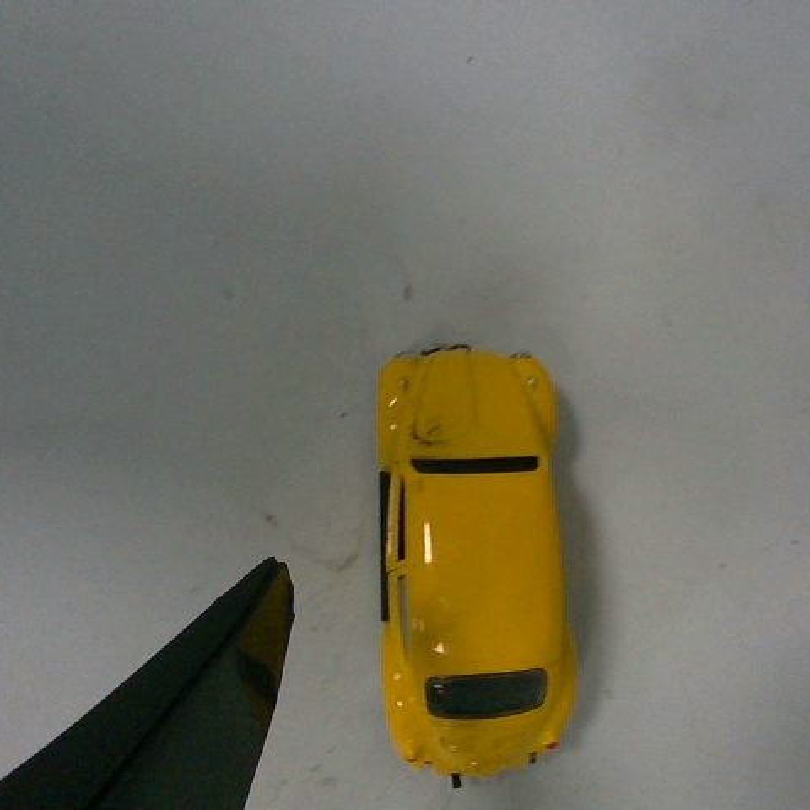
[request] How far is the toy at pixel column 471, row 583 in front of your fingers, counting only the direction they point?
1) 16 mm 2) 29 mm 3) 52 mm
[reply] 2)
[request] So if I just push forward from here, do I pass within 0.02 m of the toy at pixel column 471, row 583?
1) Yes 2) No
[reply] 2)
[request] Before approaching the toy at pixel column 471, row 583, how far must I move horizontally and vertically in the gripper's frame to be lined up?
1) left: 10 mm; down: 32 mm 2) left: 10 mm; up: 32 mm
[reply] 1)
